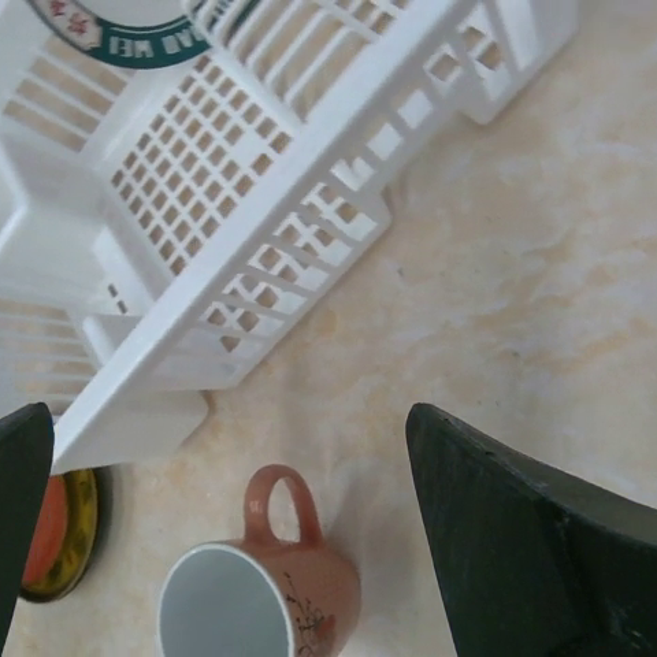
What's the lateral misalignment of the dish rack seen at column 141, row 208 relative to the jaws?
8.1 cm to the left.

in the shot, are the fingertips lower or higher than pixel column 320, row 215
Lower.

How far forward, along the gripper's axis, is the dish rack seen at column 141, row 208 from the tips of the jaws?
31.5 cm.

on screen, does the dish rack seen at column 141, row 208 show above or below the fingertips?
Above.

